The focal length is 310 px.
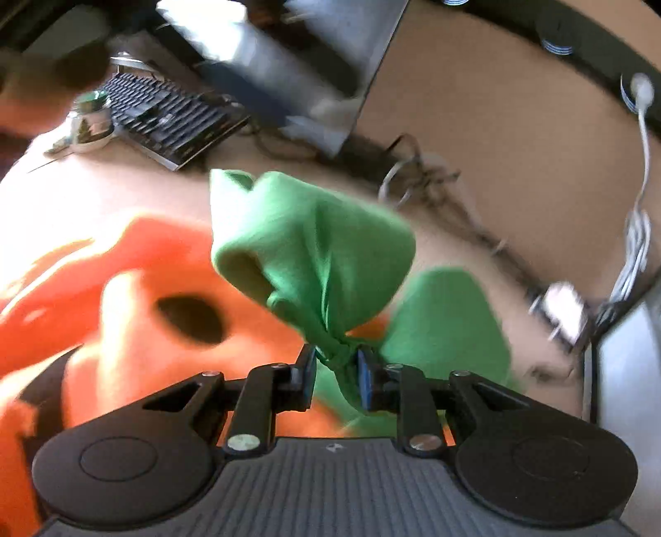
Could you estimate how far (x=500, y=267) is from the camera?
1.097ft

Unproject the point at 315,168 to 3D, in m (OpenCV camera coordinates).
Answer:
(-0.028, -0.140, 0.367)

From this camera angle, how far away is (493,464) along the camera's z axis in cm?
4.6

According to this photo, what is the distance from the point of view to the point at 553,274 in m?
0.379

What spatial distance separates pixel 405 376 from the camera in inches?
3.46

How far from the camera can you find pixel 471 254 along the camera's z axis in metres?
0.333

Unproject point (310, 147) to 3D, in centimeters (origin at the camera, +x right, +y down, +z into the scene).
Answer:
(-3.8, -18.7, 40.2)

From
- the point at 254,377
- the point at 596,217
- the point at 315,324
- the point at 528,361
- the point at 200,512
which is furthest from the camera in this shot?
the point at 596,217

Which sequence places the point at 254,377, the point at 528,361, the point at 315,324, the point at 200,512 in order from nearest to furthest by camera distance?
the point at 200,512
the point at 254,377
the point at 315,324
the point at 528,361

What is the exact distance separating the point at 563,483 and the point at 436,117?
17.32 inches

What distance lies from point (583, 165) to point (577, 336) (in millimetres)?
224

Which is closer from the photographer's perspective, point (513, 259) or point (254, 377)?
point (254, 377)

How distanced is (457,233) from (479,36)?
0.277 m

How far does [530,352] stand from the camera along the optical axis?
0.252 metres

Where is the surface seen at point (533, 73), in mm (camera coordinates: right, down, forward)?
(251, -266, 266)

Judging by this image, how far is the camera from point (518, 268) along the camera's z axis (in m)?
0.349

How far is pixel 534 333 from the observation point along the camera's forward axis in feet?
0.892

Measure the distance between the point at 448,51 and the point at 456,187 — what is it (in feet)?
0.659

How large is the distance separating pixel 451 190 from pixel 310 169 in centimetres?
20.3

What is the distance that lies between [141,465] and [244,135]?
0.423m

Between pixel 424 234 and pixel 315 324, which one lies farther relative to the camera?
pixel 424 234

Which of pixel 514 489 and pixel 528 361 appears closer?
pixel 514 489

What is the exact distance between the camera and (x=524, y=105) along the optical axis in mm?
297
